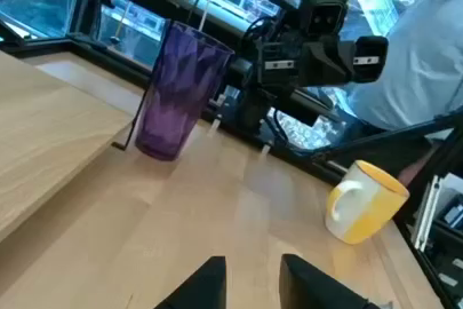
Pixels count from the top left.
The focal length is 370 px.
Between the mug seen at (367,199) and the purple tumbler seen at (189,70), which lies closer to the gripper fingers?
the purple tumbler
